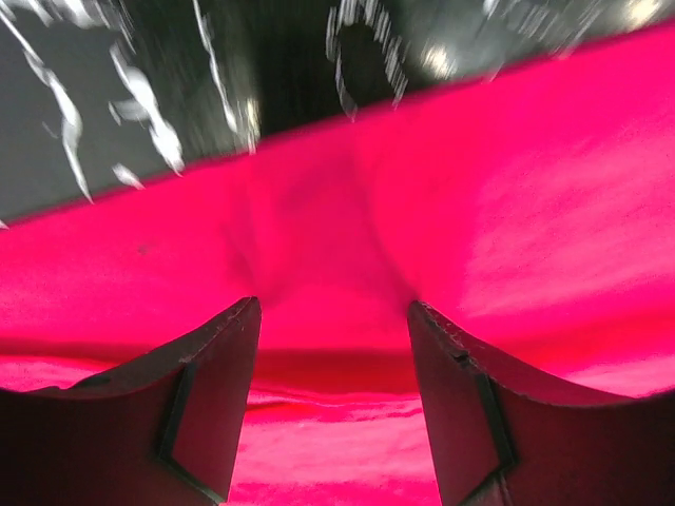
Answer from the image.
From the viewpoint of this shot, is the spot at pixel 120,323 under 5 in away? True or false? False
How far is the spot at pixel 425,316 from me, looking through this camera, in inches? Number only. 5.1
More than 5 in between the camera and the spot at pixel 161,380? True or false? False
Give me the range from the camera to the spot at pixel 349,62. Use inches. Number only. 4.6
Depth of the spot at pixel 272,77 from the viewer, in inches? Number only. 4.7
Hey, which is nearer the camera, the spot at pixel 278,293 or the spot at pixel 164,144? spot at pixel 164,144
